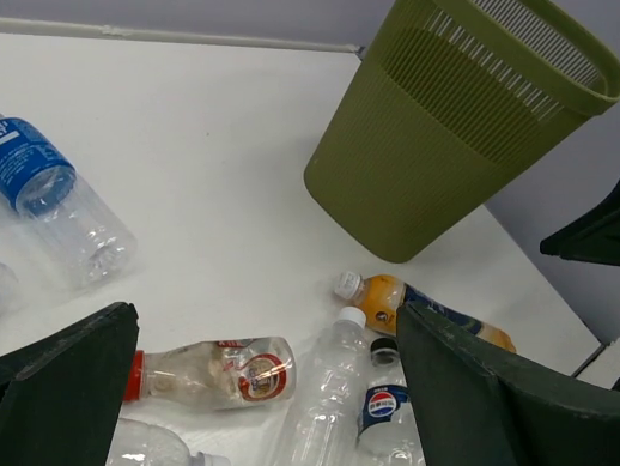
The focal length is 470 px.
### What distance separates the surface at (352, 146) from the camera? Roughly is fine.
0.57 m

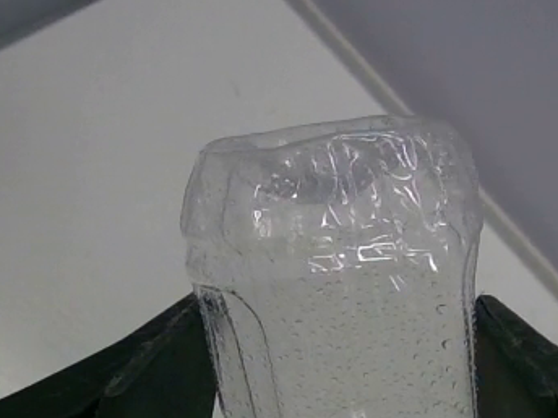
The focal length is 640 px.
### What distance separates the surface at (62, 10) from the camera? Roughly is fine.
0.57 m

